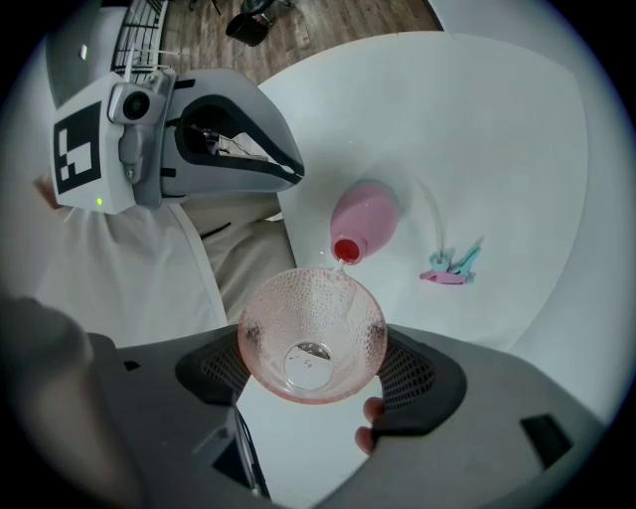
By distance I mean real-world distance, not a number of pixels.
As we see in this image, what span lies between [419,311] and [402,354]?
1.014ft

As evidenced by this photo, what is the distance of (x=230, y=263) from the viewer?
23.7 cm

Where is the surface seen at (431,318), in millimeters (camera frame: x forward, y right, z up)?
(276, 263, -149)

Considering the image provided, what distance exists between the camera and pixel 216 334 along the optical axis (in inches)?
2.36

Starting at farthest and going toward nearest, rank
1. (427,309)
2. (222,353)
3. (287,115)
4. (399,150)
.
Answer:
(427,309), (287,115), (399,150), (222,353)

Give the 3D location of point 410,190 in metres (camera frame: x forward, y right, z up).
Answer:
(0.197, 0.144, 0.095)

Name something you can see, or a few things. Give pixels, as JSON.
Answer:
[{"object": "tilted cup", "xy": [298, 308]}]

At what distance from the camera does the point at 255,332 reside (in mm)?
73

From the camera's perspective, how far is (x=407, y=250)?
241 millimetres

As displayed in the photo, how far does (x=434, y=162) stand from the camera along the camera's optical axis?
0.162 meters

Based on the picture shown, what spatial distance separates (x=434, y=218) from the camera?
0.646 feet

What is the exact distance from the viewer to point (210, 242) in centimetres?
21.1

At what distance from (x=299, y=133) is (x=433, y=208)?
25.8cm

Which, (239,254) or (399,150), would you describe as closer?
(399,150)

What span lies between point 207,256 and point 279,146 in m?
0.184

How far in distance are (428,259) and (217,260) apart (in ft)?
1.172

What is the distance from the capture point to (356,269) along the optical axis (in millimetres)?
312

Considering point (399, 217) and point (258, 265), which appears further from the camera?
point (258, 265)
